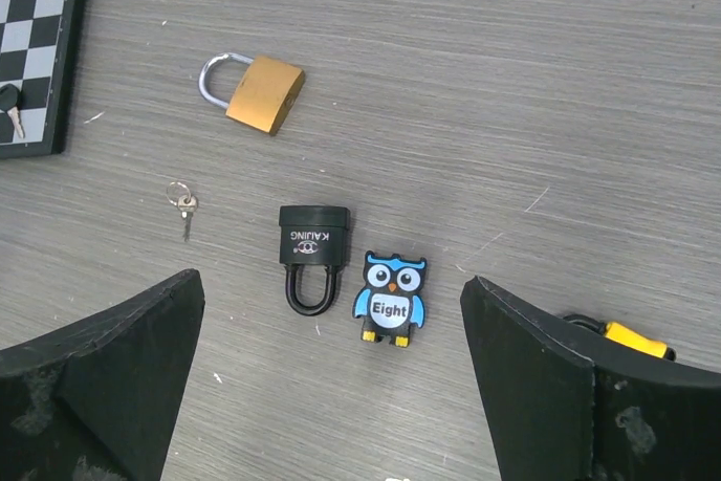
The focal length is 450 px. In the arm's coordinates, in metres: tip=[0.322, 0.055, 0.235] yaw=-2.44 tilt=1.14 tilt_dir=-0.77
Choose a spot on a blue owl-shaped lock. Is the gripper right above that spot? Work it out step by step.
Blue owl-shaped lock: pixel (389, 305)
Where the gripper would land: (394, 319)
Error right in the image ≈ -0.004 m
Error up in the image ≈ 0.011 m
Image right, in the arm's axes = (cos(yaw), sin(yaw)) = (cos(-2.44), sin(-2.44)) = (-0.764, -0.645)
Image up, in the arm's axes = (-sin(yaw), cos(yaw)) = (0.645, -0.764)
Move = error right · image right + error up · image up = -0.004 · (-0.764, -0.645) + 0.011 · (0.645, -0.764) = (0.010, -0.006) m
Target = tip + move = (0.322, 0.055) + (0.010, -0.006) = (0.332, 0.049) m
Length of the move = √(0.010² + (-0.006)²) = 0.012 m
Lined up (within 0.02 m)? 0.012 < 0.02, so yes
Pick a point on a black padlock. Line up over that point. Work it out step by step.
Black padlock: pixel (314, 224)
Where the gripper would land: (394, 319)
Error right in the image ≈ -0.060 m
Error up in the image ≈ 0.074 m
Image right, in the arm's axes = (cos(yaw), sin(yaw)) = (cos(-2.44), sin(-2.44)) = (-0.764, -0.645)
Image up, in the arm's axes = (-sin(yaw), cos(yaw)) = (0.645, -0.764)
Move = error right · image right + error up · image up = -0.060 · (-0.764, -0.645) + 0.074 · (0.645, -0.764) = (0.094, -0.018) m
Target = tip + move = (0.322, 0.055) + (0.094, -0.018) = (0.416, 0.037) m
Length of the move = √(0.094² + (-0.018)²) = 0.096 m
Lined up before the move (within 0.02 m)? 0.096 ≥ 0.02, so no
